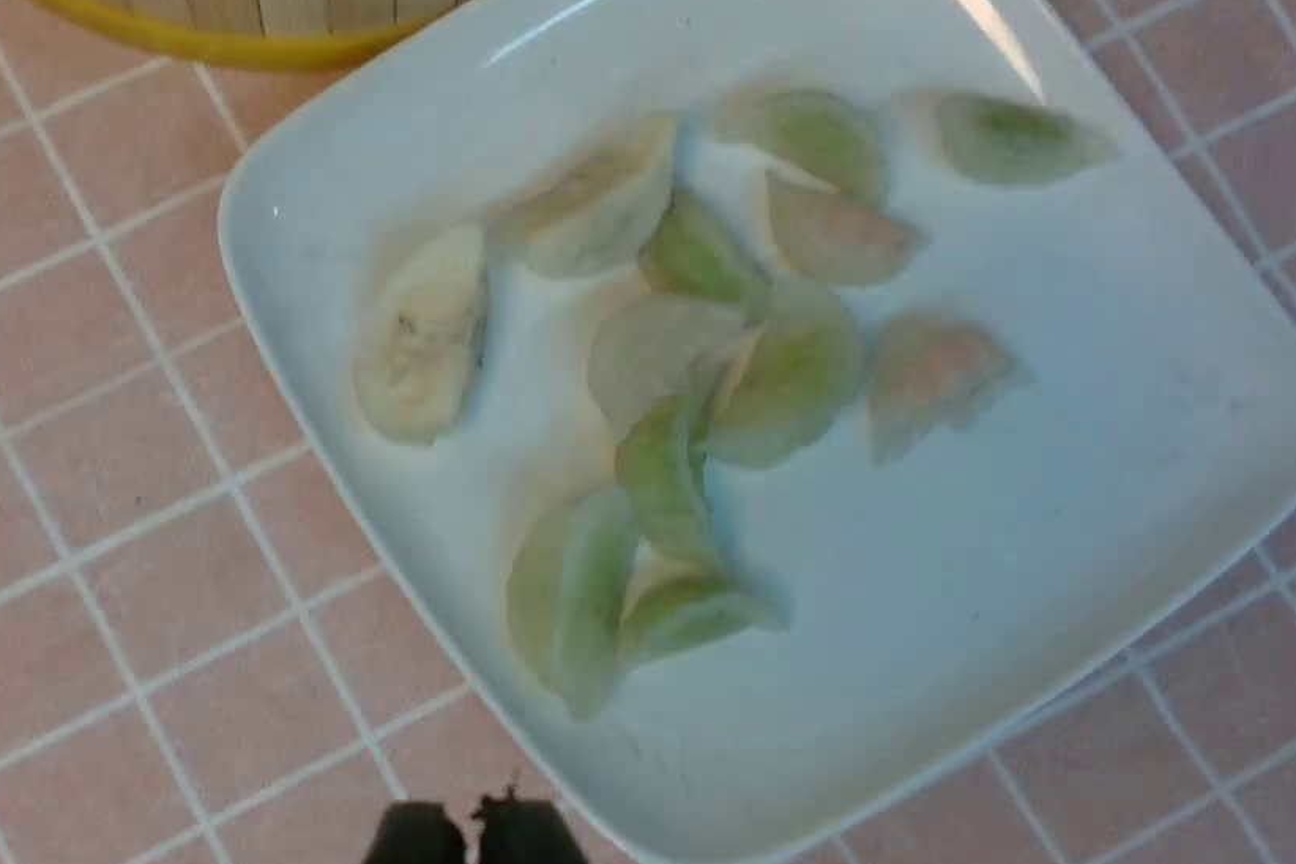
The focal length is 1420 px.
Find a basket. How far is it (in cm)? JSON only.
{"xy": [229, 16], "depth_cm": 37.5}
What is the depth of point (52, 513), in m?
0.38
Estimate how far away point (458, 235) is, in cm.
36.1
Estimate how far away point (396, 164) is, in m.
0.39
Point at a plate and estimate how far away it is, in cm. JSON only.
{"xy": [973, 563], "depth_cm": 38.2}
